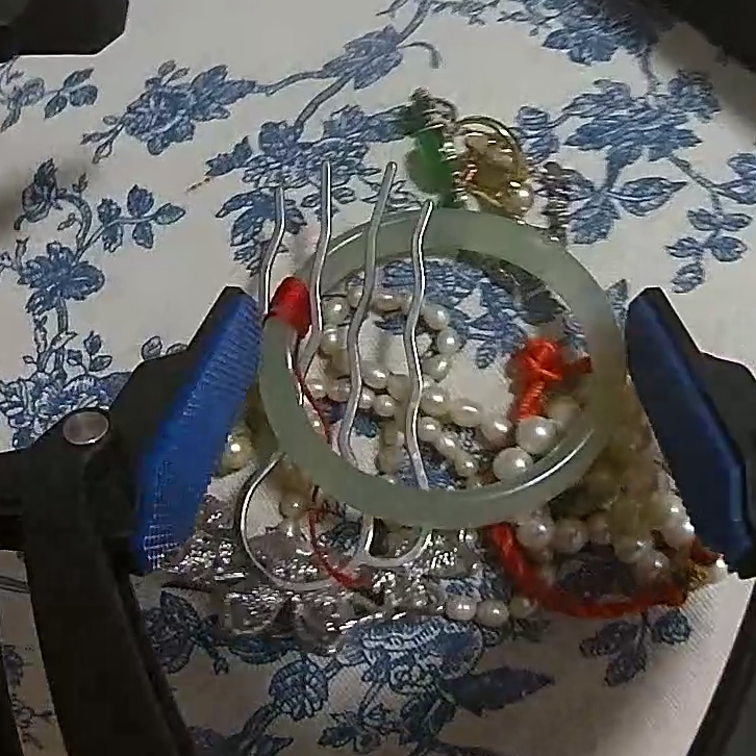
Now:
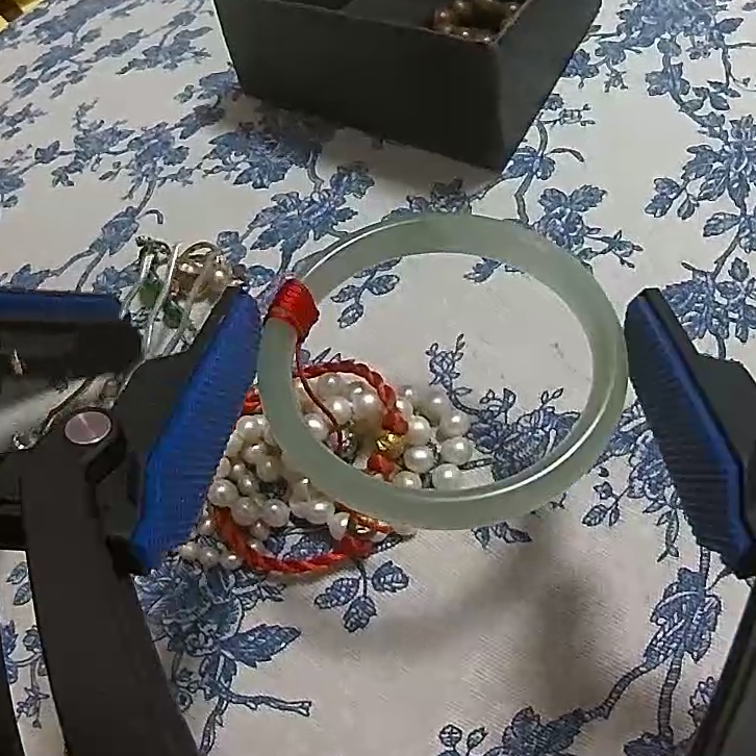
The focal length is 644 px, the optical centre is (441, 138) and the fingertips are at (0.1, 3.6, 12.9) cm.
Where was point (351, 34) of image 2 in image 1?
out of view
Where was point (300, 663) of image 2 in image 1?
[538, 716]
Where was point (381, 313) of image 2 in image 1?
[723, 287]
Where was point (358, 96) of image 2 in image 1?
out of view
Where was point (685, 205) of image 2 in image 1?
out of view
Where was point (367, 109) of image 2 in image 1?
[720, 10]
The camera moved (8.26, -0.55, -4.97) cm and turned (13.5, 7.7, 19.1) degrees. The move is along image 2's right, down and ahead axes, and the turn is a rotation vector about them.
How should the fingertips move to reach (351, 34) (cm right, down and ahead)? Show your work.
Same point in image 1: out of view, so can't triangulate
Estimated depth ≈ 22.3 cm
Right of the camera = (x - centre x) * depth / focal length = (351 - 441) * 22.3 / 644 = -3.1 cm
Down from the camera = (y - centre y) * depth / focal length = (34 - 138) * 22.3 / 644 = -3.6 cm
From the fingertips = (right, down, depth) - fingertips = (-3.1, -3.6, 22.3) - (0.1, 3.6, 12.9) = (-3.2, -7.2, 9.4) cm
Between the fingers? no
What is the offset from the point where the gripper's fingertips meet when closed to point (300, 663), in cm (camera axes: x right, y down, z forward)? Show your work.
Same point in image 1: (538, 716)
Lens distortion: too large to triangulate
Estimated depth ≈ 11.3 cm
Right of the camera ≈ -3.4 cm
Down from the camera ≈ 12.6 cm
From the fingertips = (right, down, depth) - fingertips = (-3.4, 12.6, 11.3) - (0.1, 3.6, 12.9) = (-3.5, 9.0, -1.6) cm
Between the fingers? no
